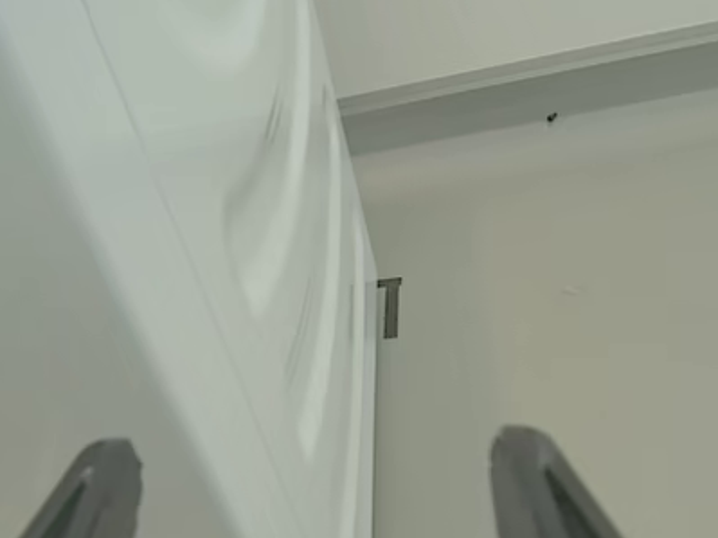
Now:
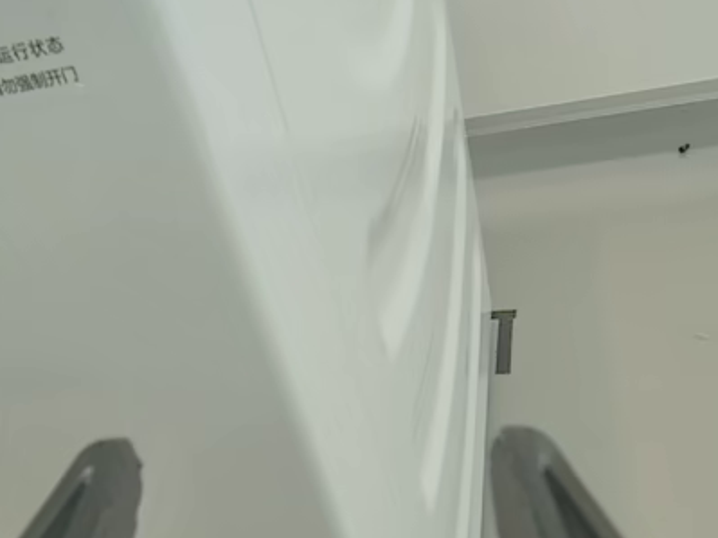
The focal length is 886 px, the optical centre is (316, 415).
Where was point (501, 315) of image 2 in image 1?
[387, 284]
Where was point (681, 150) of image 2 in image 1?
[549, 118]
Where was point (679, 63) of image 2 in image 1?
[539, 36]
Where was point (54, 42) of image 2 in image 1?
out of view
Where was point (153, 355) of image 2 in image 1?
[18, 318]
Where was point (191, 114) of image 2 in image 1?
[26, 95]
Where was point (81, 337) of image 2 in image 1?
out of view
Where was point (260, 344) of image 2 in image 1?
[113, 301]
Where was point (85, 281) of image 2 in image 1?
out of view
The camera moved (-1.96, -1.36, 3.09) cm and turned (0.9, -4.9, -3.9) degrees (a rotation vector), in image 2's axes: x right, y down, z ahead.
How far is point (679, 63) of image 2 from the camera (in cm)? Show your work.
In image 1: (539, 36)
Lens distortion: small
Without the rotation = (539, 36) rotated by (-0.9, 4.9, 3.9) degrees = (645, 61)
Parallax in x = 645 - 679 = -34 px
Pixels from centre = 645 - 316 = 329 px
Depth = (focal length * move right - pixels from centre * move ahead) / parallax = (886 * (-1.96) - 329 * 3.09) / (-34) = (-1736.56 - 1016.61) / (-34) = -2753.17 / (-34) = 81.0 cm
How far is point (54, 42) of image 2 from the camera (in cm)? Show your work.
In image 1: out of view, so can't triangulate
Estimated depth ≈ 18.1 cm
